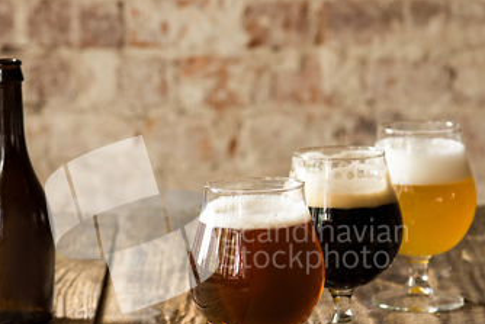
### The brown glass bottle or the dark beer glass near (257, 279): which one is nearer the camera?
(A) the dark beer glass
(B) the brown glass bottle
(A)

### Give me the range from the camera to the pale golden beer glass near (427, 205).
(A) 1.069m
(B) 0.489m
(A)

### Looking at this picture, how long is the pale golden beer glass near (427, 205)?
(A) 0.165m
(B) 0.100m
(A)

